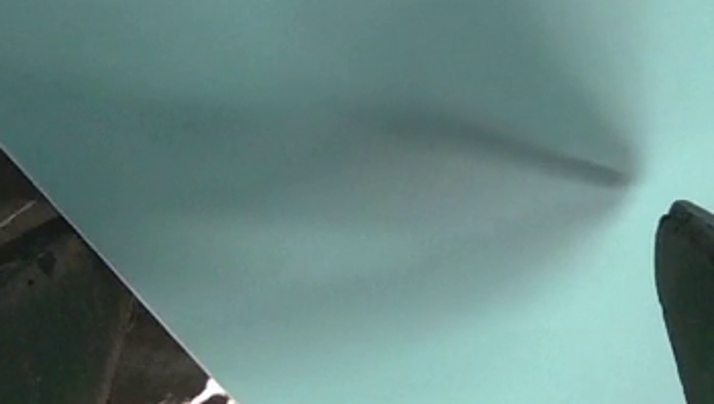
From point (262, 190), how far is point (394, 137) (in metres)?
0.022

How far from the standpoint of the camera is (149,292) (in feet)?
0.484

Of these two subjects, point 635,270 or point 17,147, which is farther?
point 635,270

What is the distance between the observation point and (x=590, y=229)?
0.549 feet

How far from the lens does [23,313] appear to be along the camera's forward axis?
0.109 m

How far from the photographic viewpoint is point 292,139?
13.3cm

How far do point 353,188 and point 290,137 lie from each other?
1.6cm

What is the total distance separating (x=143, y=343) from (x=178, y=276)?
4.8cm

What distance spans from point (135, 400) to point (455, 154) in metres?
0.102

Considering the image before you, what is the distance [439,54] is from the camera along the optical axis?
0.422 ft

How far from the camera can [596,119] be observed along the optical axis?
0.483 feet

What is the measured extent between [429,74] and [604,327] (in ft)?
0.292

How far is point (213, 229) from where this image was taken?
5.56 inches

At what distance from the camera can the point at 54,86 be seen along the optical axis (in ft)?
0.387

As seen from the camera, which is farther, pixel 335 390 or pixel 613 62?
pixel 335 390

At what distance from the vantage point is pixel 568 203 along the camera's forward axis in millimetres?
160

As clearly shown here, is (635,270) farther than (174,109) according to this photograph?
Yes

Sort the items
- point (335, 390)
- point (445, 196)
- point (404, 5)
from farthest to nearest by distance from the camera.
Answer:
point (335, 390), point (445, 196), point (404, 5)

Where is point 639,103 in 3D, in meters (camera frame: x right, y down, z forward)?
(0.048, -0.017, 0.147)

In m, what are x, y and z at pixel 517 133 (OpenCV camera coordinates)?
(0.026, -0.011, 0.144)

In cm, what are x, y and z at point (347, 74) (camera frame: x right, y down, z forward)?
(-0.1, -1.9, 12.7)

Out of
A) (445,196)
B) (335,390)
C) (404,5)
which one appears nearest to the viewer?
(404,5)

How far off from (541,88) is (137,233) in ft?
0.219
